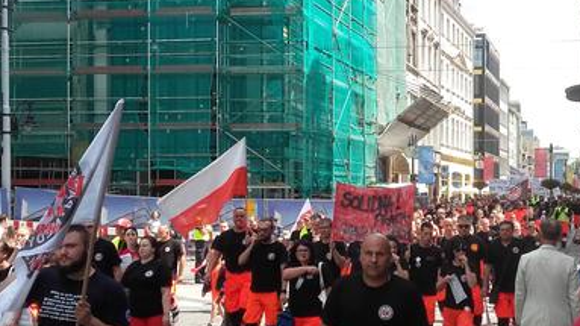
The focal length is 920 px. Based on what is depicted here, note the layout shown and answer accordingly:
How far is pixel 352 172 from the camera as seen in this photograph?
3815 cm

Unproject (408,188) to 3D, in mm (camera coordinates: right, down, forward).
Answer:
(1456, 317, 11261)

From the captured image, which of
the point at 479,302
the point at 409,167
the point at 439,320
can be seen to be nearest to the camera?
the point at 479,302

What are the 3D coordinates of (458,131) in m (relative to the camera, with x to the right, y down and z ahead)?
(12.85, -2.45, 69.64)

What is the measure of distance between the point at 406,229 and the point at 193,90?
2102 centimetres

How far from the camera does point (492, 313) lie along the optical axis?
16.6 m

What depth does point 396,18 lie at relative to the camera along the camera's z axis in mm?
49437

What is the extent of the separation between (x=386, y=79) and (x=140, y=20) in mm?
18789

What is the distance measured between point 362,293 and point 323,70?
28416mm

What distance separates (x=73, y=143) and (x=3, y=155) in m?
7.89

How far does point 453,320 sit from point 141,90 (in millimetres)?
23592

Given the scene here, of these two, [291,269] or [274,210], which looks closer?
[291,269]

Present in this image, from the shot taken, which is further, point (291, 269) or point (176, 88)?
point (176, 88)

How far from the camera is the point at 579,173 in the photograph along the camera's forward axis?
6645cm

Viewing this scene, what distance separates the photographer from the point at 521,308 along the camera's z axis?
7635 mm

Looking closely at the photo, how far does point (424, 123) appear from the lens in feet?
152

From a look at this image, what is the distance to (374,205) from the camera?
11.2m

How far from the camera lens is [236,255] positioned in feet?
36.7

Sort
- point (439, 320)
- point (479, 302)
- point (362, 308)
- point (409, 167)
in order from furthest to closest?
1. point (409, 167)
2. point (439, 320)
3. point (479, 302)
4. point (362, 308)

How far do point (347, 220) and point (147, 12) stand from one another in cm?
2186

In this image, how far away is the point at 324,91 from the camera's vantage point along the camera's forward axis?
3370 centimetres

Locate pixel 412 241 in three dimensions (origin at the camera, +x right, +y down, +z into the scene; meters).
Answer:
(1.49, 0.96, 11.09)

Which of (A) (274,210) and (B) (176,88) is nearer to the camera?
(A) (274,210)
